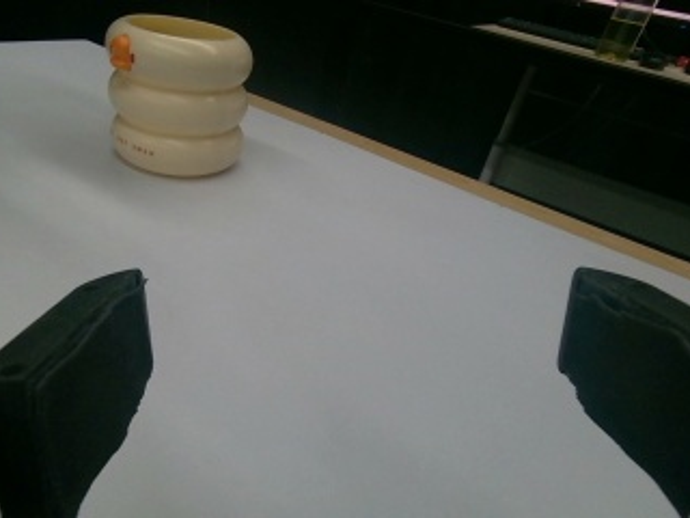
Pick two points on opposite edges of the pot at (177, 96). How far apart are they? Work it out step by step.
Physical size: about 9.6 cm
Opposite edges: (108, 96), (244, 96)
Size in pixels = 244 - 108 = 136 px
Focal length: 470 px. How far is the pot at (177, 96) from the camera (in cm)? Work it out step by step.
Depth = focal length * physical size / size in pixels = 470 * 9.6 / 136 = 33.2 cm
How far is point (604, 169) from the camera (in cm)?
153.0
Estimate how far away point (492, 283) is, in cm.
31.3
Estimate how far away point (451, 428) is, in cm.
20.6
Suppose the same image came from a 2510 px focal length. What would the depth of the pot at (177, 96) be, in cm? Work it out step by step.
Depth = focal length * physical size / size in pixels = 2510 * 9.6 / 136 = 177.2 cm
